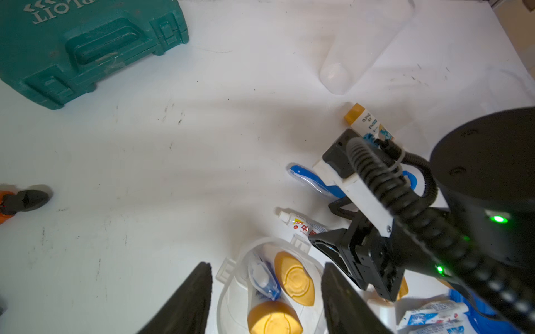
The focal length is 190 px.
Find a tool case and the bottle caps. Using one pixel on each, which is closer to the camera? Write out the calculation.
Tool case: at (86, 49), depth ≈ 26.7 cm
Bottle caps: at (294, 279), depth ≈ 14.9 cm
Compare the depths: 14.9 < 26.7
Closer: bottle caps
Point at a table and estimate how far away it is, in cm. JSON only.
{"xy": [145, 173], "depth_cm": 26.7}
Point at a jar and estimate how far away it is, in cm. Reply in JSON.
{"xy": [231, 292], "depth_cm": 24.3}
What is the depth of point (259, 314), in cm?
14.2
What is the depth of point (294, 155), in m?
0.304
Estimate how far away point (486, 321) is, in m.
0.269
